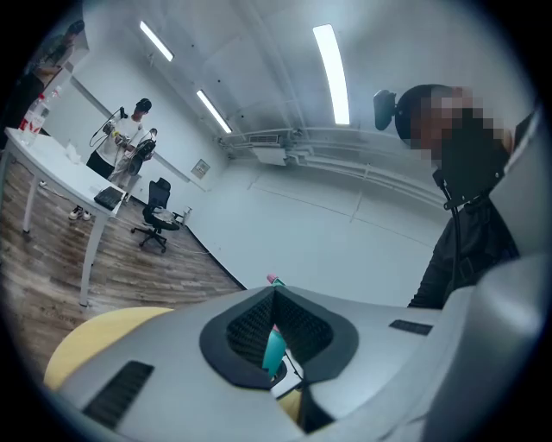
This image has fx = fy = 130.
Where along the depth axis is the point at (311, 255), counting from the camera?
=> 236.4 cm
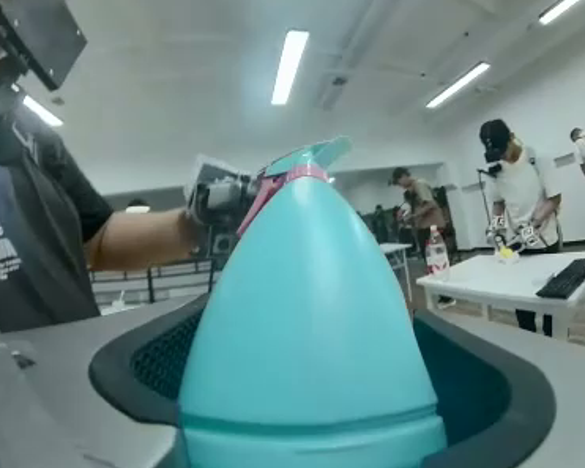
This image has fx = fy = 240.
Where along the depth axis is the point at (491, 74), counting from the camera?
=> 297.3 cm
